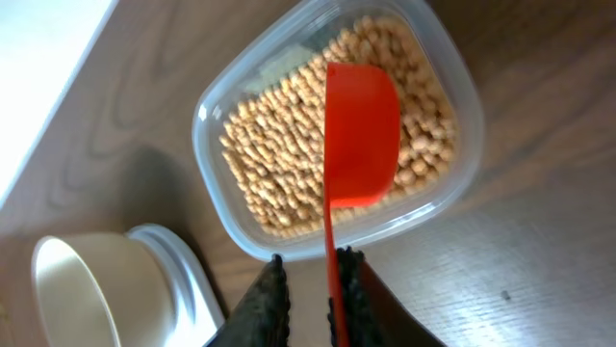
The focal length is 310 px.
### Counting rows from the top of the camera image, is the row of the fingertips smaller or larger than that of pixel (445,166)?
Larger

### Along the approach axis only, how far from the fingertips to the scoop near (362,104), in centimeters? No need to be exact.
About 6 cm

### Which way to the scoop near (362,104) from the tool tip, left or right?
Right

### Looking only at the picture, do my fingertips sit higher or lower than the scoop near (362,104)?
Lower

